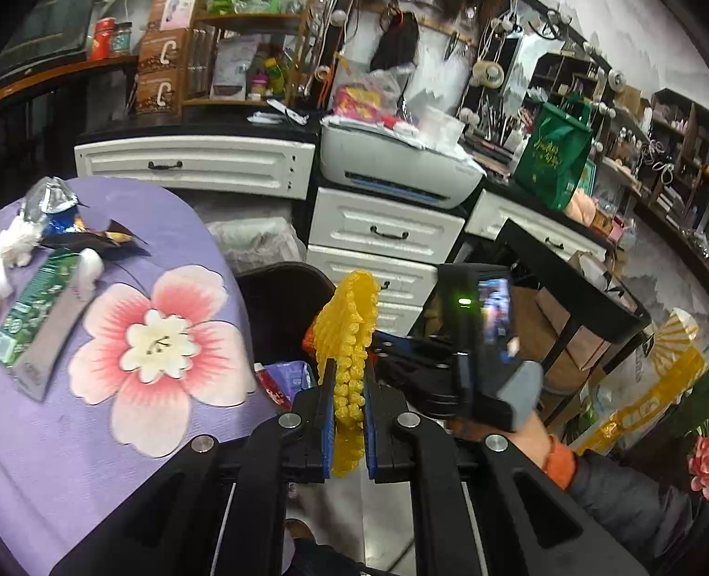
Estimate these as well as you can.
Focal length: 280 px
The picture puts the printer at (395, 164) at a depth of 61.3 cm.
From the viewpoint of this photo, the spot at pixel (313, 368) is 64.1 cm away.
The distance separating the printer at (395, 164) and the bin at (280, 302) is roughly 40.3 cm.
